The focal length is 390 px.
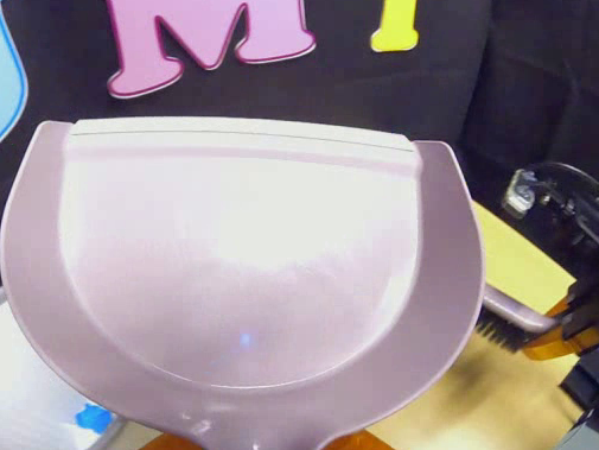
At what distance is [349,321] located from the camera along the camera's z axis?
5.85 inches

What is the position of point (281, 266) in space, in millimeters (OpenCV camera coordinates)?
(-7, 19, 152)

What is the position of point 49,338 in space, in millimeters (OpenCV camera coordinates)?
(-85, 42, 103)

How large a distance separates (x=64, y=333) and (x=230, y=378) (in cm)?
6.6

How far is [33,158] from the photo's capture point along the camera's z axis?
12.9 cm

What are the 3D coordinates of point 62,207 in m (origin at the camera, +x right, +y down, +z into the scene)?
(-0.099, -0.012, 0.138)

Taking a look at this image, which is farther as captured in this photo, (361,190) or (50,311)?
(361,190)

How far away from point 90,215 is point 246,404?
0.106m

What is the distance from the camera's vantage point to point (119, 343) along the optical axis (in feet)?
0.415

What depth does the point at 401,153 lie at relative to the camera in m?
0.175

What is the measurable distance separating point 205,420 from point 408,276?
10.7cm

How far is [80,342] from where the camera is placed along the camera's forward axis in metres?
0.114

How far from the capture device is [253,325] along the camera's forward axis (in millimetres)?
141

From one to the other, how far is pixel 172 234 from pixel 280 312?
0.056m

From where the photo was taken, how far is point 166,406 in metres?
0.108

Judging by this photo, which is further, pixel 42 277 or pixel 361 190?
pixel 361 190

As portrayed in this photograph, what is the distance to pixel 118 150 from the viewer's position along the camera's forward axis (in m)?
0.148

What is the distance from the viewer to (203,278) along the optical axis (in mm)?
144

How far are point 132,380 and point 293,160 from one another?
120 millimetres

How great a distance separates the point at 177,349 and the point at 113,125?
112 millimetres
